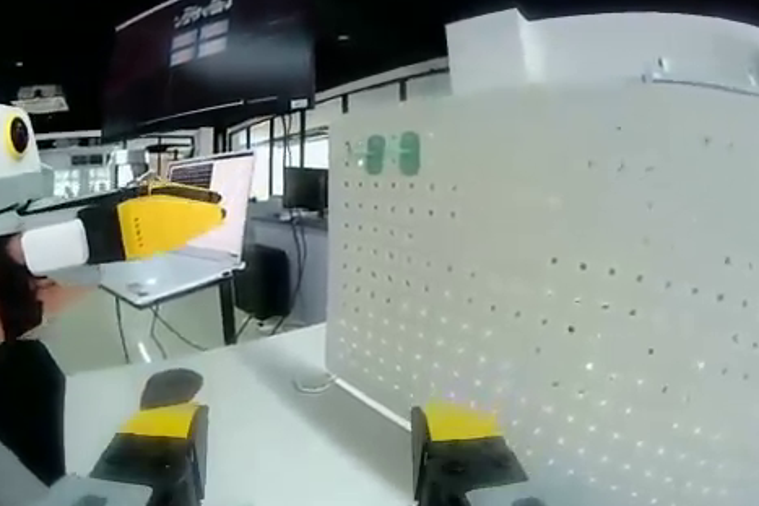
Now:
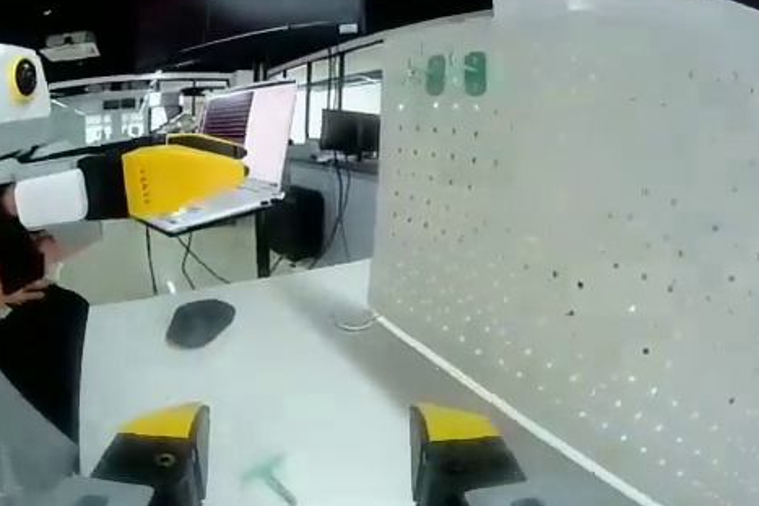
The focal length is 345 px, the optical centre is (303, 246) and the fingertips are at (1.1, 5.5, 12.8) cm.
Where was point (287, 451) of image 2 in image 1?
[257, 502]
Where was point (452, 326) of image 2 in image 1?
[402, 384]
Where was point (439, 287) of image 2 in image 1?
[389, 348]
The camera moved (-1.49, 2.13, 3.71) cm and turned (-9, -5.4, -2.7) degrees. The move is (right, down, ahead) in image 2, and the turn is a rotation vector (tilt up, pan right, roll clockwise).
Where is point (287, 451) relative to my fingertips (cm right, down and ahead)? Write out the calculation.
Same point in image 1: (257, 502)
Lens distortion: too large to triangulate
Depth ≈ 25.1 cm
Right of the camera ≈ -1.3 cm
Down from the camera ≈ 17.1 cm
From the fingertips = (right, down, depth) − fingertips = (-1.3, 17.1, 25.1) − (1.1, 5.5, 12.8) = (-2.4, 11.6, 12.3) cm
Is that point where the fingertips would close? no
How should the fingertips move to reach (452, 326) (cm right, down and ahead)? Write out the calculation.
Same point in image 1: (402, 384)
Lens distortion: too large to triangulate
Depth ≈ 34.0 cm
Right of the camera ≈ 16.0 cm
Down from the camera ≈ 8.5 cm
From the fingertips = (right, down, depth) − fingertips = (16.0, 8.5, 34.0) − (1.1, 5.5, 12.8) = (14.9, 3.0, 21.2) cm
Is that point where the fingertips would close? no
